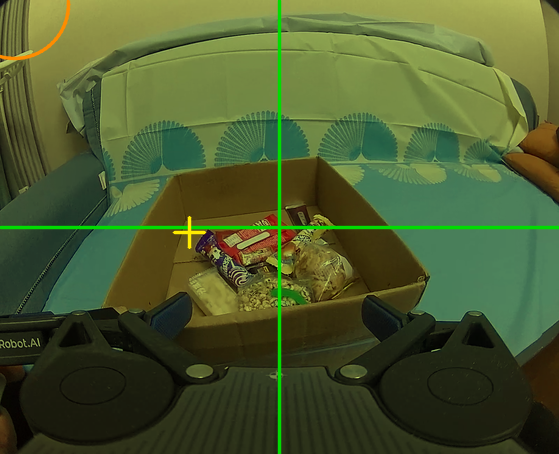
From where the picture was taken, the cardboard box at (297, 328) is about eighteen centimetres away.
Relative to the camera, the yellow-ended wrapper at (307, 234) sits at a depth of thirty-six centimetres.
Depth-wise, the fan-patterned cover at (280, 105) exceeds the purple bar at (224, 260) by thirty-four centimetres.
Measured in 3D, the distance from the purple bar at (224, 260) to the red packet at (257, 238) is eight centimetres.
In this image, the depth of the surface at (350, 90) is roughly sixty-seven centimetres.
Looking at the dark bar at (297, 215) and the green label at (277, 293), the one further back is the dark bar.
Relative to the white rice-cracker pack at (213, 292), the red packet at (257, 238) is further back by eleven centimetres.
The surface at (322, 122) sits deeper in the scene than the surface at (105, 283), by thirty-two centimetres.
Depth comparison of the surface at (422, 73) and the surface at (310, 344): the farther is the surface at (422, 73).
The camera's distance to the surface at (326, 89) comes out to sixty-seven centimetres.
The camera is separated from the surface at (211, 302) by twenty-eight centimetres.
